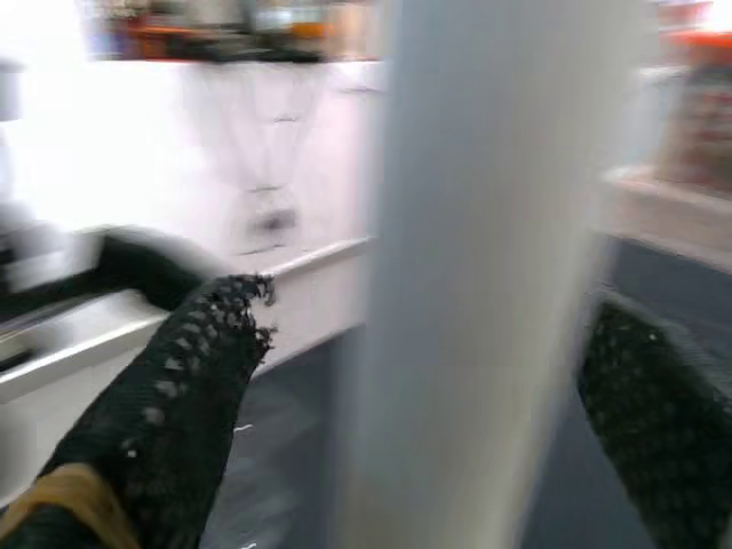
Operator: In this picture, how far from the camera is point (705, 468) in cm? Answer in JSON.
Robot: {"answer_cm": 6.2}
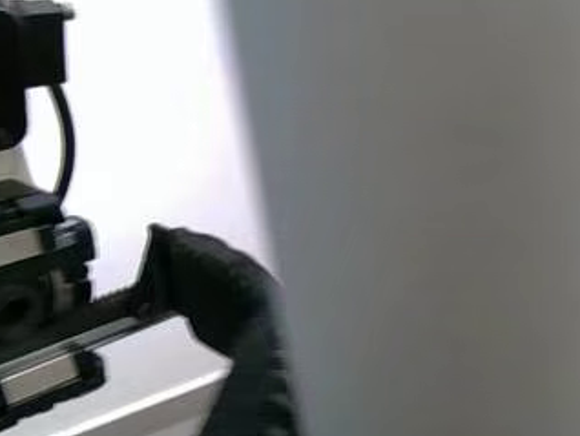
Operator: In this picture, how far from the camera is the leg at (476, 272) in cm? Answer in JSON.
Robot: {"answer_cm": 5.5}
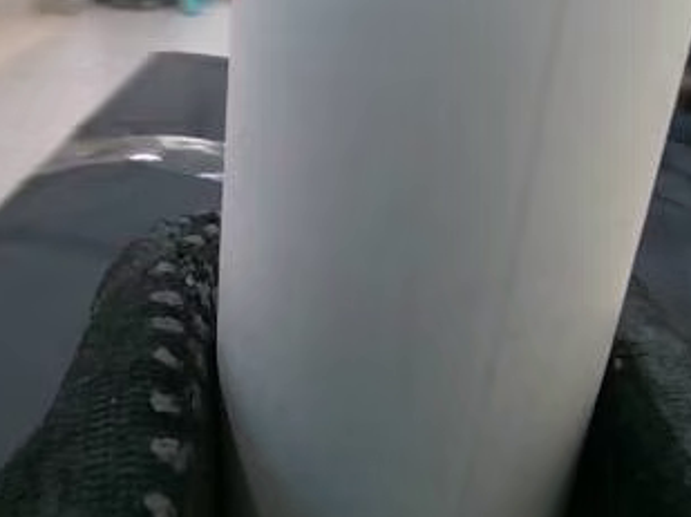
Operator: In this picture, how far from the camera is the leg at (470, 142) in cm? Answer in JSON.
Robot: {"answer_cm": 5.7}
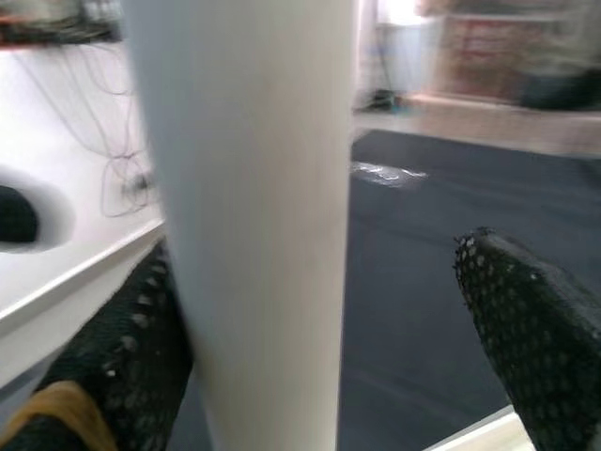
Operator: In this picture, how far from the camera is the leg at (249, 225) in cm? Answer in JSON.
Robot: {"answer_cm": 5.8}
